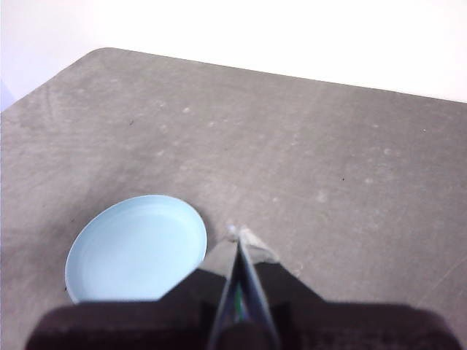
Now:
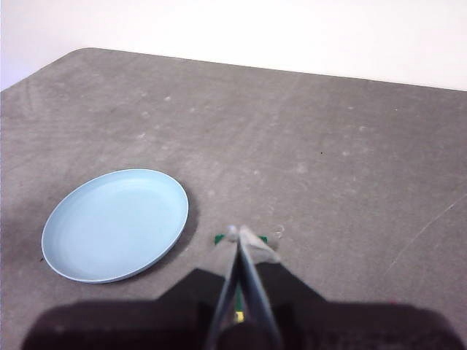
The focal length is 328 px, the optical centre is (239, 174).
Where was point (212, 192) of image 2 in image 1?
[230, 220]
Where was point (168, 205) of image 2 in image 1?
[186, 235]
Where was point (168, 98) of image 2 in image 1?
[186, 110]
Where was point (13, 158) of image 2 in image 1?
[36, 175]
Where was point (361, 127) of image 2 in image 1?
[386, 150]
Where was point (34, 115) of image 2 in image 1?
[55, 126]
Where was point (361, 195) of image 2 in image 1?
[384, 230]
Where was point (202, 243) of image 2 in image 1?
hidden
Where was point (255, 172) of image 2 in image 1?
[274, 199]
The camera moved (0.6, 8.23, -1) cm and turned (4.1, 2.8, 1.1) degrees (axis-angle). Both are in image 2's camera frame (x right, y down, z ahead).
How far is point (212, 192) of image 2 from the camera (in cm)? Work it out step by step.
Same point in image 1: (230, 220)
Lens distortion: small
With the camera's turn undone = (230, 220) rotated by (-4.1, -2.8, -1.1) degrees = (215, 245)
Parallax in y = 245 − 192 = 53 px
Pixels from centre = 245 − 174 = 71 px
Depth = (focal length × move down − pixels from centre × move ahead) ÷ parallax = (328 × 8.23 − 71 × (-1)) ÷ 53 = (2699.44 − (-71)) ÷ 53 = 2770.44 ÷ 53 = 52.3 cm
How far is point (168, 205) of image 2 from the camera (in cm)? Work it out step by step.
Same point in image 1: (186, 235)
Lens distortion: small
With the camera's turn undone = (186, 235) rotated by (-4.1, -2.8, -1.1) degrees = (170, 262)
Parallax in y = 262 − 205 = 57 px
Pixels from centre = 262 − 174 = 88 px
Depth = (focal length × move down − pixels from centre × move ahead) ÷ parallax = (328 × 8.23 − 88 × (-1)) ÷ 57 = (2699.44 − (-88)) ÷ 57 = 2787.44 ÷ 57 = 48.9 cm
